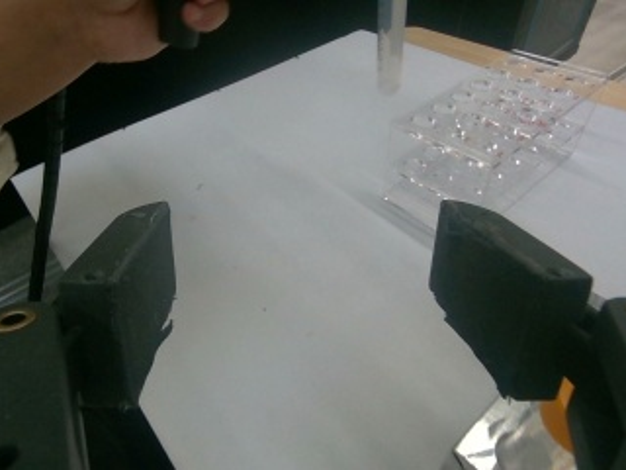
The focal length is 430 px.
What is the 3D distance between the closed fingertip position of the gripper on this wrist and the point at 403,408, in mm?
161

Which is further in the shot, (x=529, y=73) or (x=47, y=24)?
(x=529, y=73)

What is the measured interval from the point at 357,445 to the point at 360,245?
0.467 ft

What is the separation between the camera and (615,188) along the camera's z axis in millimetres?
358

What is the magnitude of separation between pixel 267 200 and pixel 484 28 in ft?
4.540

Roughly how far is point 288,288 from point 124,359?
227 millimetres

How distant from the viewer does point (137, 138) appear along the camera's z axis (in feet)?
1.436

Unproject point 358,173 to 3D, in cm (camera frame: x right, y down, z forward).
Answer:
(4.0, -5.5, 38.5)

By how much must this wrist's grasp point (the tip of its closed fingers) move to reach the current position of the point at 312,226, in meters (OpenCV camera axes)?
(0.000, -0.013, 0.226)

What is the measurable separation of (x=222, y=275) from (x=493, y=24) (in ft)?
4.845

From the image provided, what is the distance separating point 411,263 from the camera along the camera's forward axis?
1.014ft

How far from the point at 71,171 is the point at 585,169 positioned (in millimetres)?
468

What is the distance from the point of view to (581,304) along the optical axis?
7.5 centimetres

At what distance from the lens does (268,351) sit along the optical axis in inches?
10.30

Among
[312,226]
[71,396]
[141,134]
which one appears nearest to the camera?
[71,396]

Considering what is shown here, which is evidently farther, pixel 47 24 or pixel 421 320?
pixel 421 320

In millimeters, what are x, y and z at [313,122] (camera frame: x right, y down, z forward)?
(0, -118, 448)

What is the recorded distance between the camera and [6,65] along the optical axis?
0.220m

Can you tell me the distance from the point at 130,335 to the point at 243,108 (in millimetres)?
435

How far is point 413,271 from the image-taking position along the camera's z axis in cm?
30.4

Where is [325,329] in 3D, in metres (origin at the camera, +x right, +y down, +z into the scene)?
(0.007, 0.060, 0.272)

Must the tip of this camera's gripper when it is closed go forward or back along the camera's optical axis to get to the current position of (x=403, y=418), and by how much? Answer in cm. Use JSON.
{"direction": "forward", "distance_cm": 12.0}

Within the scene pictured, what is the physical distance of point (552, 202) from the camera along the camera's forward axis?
0.349 m

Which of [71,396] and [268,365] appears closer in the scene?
[71,396]

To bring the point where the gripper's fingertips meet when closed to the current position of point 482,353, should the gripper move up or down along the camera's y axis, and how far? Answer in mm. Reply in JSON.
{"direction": "down", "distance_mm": 17}

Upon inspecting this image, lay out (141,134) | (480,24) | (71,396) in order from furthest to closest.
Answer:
(480,24), (141,134), (71,396)

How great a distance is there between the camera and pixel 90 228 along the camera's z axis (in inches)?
13.52
